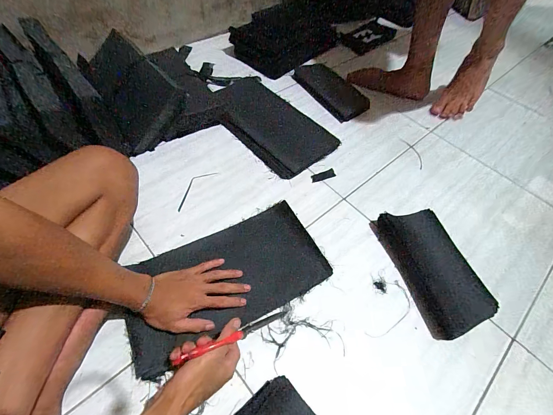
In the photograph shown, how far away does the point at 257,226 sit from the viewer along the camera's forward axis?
572 millimetres

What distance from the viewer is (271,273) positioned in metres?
0.52

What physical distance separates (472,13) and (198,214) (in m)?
1.38

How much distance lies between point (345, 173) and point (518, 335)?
44.3 centimetres

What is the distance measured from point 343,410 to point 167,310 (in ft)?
1.00

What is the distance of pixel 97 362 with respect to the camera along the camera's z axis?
1.426 feet

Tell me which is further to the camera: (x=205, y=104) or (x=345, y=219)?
(x=205, y=104)

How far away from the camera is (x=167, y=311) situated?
45.0 cm

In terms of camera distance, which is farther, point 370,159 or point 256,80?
point 256,80

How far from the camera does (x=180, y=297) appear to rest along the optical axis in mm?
461

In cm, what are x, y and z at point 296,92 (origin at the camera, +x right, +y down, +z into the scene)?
(6.0, -34.3, 85.6)

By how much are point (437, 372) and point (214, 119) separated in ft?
2.32

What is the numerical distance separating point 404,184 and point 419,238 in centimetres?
16.6

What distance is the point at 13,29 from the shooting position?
1.987 ft

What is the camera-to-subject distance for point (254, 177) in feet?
2.21

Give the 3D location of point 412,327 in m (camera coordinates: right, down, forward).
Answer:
(0.237, 0.209, 0.504)

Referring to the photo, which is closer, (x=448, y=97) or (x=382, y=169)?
(x=382, y=169)

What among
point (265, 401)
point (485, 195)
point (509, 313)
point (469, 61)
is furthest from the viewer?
point (469, 61)

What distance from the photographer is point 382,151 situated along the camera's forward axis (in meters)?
0.75

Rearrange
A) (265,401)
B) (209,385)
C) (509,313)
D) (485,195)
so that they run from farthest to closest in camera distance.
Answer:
(485,195) → (509,313) → (265,401) → (209,385)

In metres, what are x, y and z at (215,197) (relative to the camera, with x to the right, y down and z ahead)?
(-0.133, -0.022, 0.631)

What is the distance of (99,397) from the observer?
0.41 m

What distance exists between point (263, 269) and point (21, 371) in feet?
1.14
